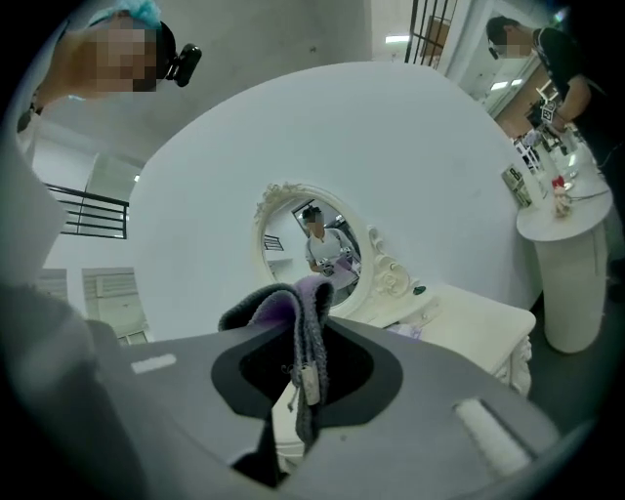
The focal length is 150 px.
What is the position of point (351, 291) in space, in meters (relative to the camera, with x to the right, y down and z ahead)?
(0.176, 0.209, 0.643)

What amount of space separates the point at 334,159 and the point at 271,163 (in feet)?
1.127

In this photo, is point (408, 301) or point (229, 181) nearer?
point (408, 301)

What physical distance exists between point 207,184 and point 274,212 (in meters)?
0.597

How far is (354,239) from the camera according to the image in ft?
2.146

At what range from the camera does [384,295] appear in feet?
1.875

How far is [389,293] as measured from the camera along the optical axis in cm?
56.6

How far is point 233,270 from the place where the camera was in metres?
0.754

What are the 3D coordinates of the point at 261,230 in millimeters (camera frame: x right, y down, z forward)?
(-262, -76, 731)

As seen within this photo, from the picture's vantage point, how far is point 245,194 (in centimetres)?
76.5

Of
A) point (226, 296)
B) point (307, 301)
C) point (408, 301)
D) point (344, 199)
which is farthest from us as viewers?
point (226, 296)

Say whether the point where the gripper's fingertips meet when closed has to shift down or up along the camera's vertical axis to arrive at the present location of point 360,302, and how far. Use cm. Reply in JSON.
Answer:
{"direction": "down", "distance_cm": 19.1}

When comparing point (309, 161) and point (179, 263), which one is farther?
point (179, 263)

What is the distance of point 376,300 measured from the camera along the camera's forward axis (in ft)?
1.902

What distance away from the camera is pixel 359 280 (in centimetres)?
61.9

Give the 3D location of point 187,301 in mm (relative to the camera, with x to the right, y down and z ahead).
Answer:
(-924, 411, 858)

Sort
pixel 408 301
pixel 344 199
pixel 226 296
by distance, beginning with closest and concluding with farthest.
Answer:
pixel 408 301 → pixel 344 199 → pixel 226 296

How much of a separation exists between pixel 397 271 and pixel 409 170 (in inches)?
18.92

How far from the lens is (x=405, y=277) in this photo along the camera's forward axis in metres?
0.552

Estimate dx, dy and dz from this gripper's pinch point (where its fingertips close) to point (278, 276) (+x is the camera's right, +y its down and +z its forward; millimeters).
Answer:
(-163, 105, 622)

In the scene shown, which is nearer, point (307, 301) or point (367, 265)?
point (307, 301)

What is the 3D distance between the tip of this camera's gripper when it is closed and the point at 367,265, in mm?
556

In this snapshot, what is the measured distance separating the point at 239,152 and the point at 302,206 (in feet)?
1.954

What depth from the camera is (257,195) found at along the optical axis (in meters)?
0.746

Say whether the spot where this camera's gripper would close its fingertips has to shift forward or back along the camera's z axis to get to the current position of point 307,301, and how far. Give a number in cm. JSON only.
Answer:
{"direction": "back", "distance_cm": 2.1}

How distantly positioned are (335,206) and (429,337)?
61.7cm

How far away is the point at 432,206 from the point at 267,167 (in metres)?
0.859
